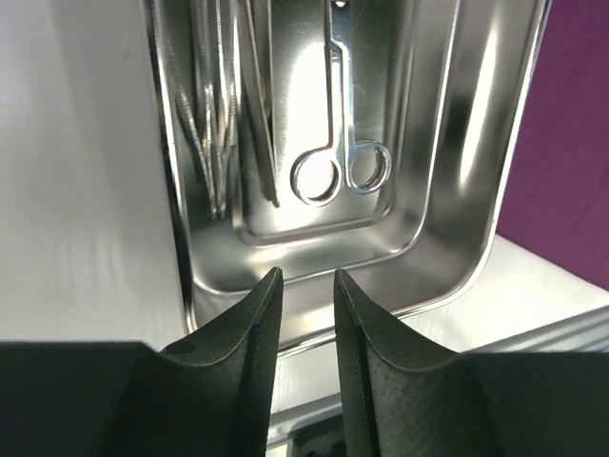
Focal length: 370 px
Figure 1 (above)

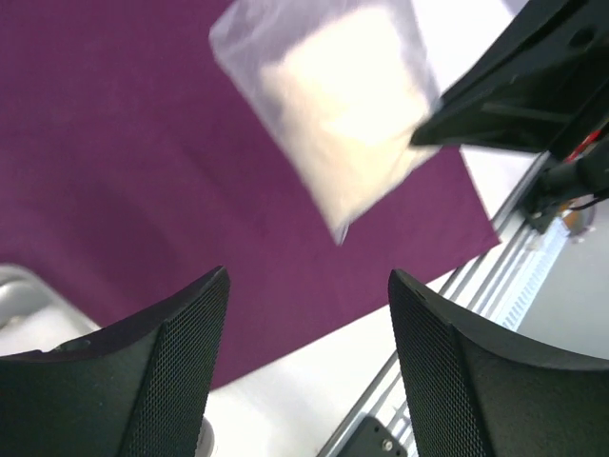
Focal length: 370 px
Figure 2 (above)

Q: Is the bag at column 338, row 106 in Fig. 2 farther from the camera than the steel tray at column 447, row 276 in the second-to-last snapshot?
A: No
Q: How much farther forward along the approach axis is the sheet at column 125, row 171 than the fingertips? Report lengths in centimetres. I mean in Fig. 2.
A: 20.7 centimetres
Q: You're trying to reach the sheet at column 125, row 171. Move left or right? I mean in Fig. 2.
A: Left
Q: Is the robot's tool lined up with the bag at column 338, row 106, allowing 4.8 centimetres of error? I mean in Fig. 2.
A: Yes
